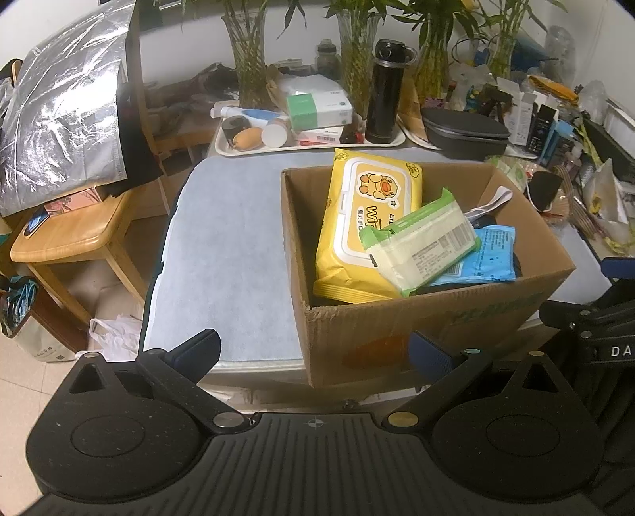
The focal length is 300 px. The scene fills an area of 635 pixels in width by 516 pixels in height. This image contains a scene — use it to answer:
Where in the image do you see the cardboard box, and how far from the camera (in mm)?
(416, 317), 203 mm

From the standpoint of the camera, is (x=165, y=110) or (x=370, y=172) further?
(x=165, y=110)

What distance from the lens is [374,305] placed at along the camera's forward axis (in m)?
0.183

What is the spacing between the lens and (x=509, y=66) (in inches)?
23.20

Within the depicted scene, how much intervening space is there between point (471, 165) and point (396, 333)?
224 millimetres

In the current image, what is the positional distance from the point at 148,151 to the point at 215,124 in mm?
279

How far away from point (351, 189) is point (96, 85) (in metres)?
0.649

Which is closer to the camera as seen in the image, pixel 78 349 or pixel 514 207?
pixel 514 207

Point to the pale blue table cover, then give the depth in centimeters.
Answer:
(230, 245), 44.0 centimeters

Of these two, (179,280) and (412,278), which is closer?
(412,278)

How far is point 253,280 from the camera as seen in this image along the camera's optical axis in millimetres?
401

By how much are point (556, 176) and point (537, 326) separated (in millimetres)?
388

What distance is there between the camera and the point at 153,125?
83.5cm

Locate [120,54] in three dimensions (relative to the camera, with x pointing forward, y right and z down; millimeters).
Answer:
(424, -438, -472)

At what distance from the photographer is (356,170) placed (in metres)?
0.243

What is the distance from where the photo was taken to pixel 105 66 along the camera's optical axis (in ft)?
1.385

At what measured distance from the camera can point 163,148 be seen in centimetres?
86.4

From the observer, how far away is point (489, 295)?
7.84 inches

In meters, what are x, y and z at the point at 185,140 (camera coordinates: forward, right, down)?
(0.866, -0.440, -0.421)
